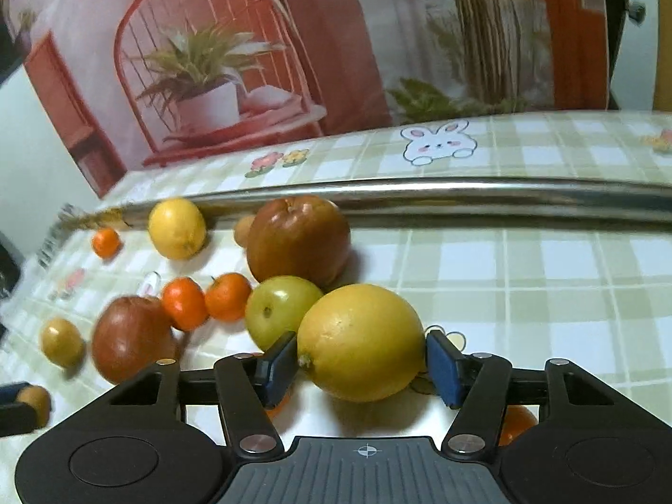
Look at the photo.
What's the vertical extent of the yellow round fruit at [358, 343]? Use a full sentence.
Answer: As it sits, the yellow round fruit at [358, 343] is 65 millimetres tall.
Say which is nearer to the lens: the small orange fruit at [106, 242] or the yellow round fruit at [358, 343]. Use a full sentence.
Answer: Between the small orange fruit at [106, 242] and the yellow round fruit at [358, 343], the one closer to the camera is the yellow round fruit.
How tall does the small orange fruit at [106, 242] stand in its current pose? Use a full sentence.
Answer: The small orange fruit at [106, 242] stands 32 millimetres high.
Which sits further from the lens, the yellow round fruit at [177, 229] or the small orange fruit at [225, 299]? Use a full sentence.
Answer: Of the pair the small orange fruit at [225, 299] and the yellow round fruit at [177, 229], the one farther out is the yellow round fruit.
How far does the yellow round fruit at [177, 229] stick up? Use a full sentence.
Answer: As it sits, the yellow round fruit at [177, 229] is 49 millimetres tall.
